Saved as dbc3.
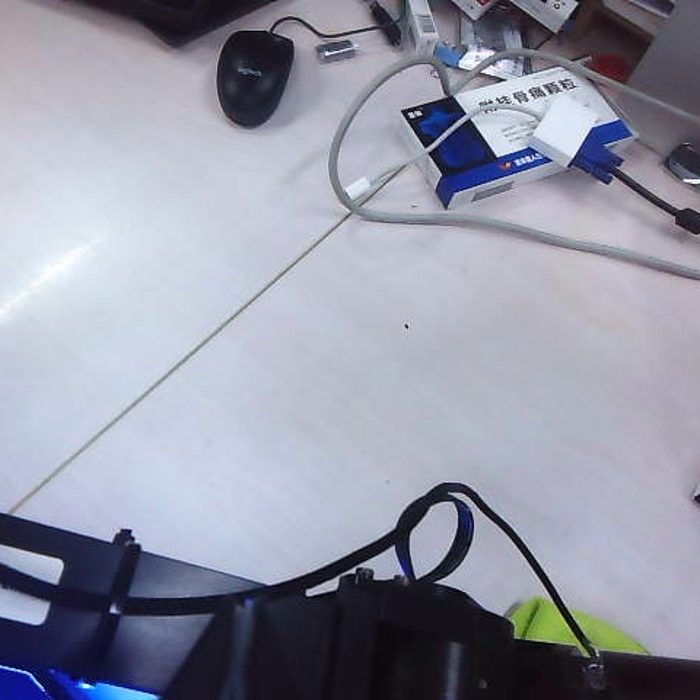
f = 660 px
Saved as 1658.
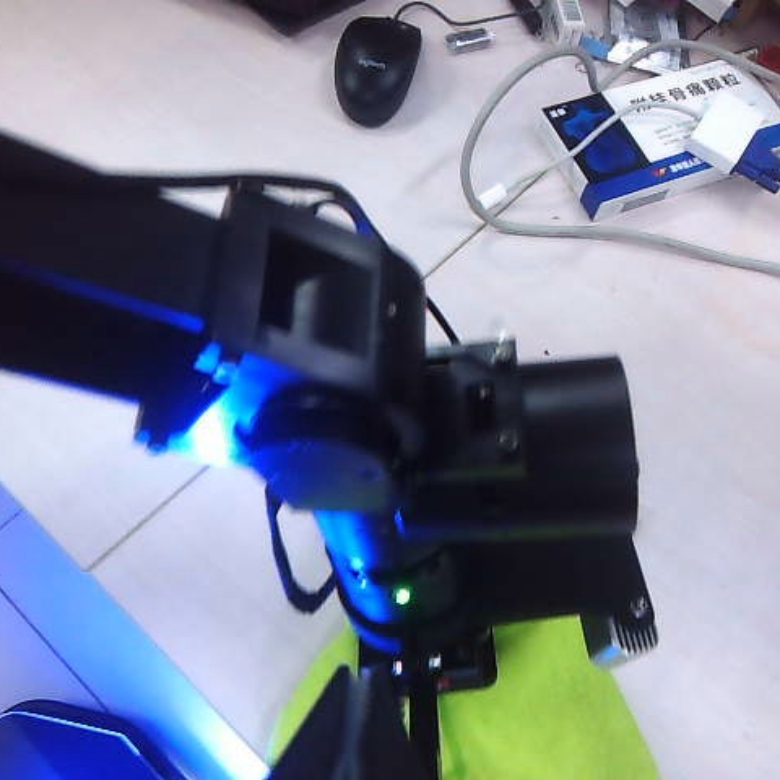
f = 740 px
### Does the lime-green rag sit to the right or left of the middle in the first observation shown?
right

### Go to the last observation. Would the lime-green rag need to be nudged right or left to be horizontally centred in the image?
left

